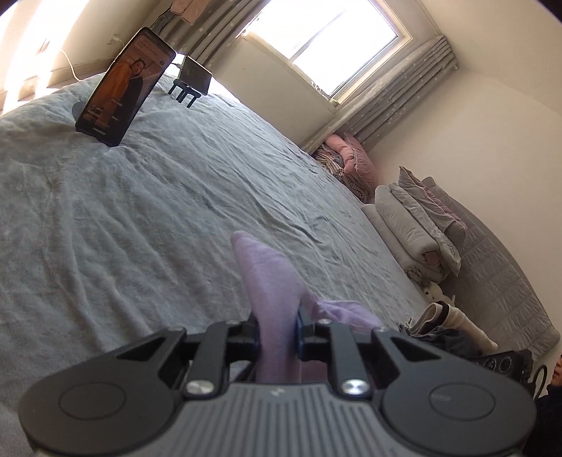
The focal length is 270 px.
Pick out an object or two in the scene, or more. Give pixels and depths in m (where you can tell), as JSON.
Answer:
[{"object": "grey bed", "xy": [146, 217], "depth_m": 0.242}, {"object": "lilac garment", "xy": [270, 281]}]

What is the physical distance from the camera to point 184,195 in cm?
33.8

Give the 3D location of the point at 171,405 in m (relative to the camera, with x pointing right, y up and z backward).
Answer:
(-0.025, -0.040, -0.046)

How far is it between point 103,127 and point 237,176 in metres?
0.282

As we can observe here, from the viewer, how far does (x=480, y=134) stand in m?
1.893

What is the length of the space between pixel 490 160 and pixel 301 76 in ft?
6.378

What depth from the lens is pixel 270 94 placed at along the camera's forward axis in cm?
235.3

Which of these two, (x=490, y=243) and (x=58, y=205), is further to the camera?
(x=490, y=243)

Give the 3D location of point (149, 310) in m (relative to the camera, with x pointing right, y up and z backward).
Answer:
(-0.096, -0.058, -0.169)

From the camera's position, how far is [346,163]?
2319 millimetres

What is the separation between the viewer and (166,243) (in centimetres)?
24.2

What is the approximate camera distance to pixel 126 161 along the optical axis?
0.283 meters

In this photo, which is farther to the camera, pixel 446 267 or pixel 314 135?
pixel 314 135

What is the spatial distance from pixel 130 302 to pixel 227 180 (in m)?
0.334

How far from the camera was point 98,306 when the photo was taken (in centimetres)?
13.8

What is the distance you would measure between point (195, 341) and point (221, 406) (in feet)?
0.133

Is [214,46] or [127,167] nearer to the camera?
[127,167]

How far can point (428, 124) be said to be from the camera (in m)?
2.426
